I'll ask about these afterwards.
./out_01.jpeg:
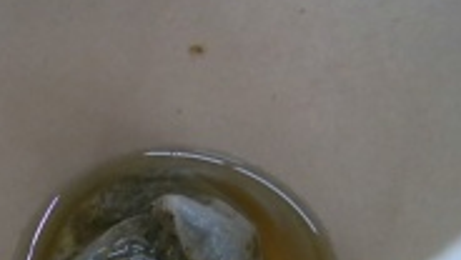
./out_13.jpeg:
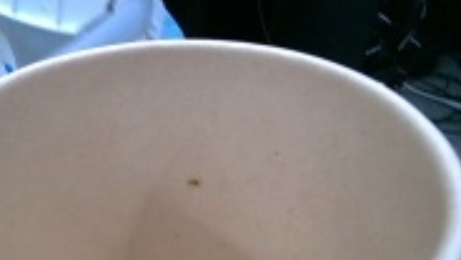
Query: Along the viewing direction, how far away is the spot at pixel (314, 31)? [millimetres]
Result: The estimated depth of the spot at pixel (314, 31) from the camera is 1785 mm.
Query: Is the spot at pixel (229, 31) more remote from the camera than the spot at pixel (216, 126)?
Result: yes
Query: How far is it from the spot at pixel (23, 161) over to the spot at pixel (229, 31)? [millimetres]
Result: The 3D distance between the spot at pixel (23, 161) and the spot at pixel (229, 31) comes to 1708 mm.
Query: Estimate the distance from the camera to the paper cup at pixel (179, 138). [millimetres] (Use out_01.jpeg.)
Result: The paper cup at pixel (179, 138) has a depth from the camera of 113 mm.
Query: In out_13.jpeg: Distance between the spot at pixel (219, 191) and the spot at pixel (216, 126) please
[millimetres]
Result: The vector from the spot at pixel (219, 191) to the spot at pixel (216, 126) has a length of 17 mm.
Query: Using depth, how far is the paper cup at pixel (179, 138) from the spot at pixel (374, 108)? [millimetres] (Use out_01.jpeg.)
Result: The distance of the paper cup at pixel (179, 138) from the spot at pixel (374, 108) is about 40 mm.
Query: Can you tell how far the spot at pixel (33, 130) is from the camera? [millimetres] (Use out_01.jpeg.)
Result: Relative to the camera, the spot at pixel (33, 130) sits at a depth of 94 mm.
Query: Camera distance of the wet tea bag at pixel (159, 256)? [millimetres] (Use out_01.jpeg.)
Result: Measured from the camera, the wet tea bag at pixel (159, 256) is 90 mm away.
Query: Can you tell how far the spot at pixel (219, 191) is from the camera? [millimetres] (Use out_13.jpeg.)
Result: The spot at pixel (219, 191) has a depth from the camera of 123 mm.
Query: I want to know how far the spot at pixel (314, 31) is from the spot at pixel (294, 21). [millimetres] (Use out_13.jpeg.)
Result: The distance of the spot at pixel (314, 31) from the spot at pixel (294, 21) is about 69 mm.
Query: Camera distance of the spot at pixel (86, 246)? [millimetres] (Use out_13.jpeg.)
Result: The estimated depth of the spot at pixel (86, 246) from the camera is 120 mm.
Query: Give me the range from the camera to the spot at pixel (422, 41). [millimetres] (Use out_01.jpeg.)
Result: The spot at pixel (422, 41) lies at roughly 81 mm from the camera.
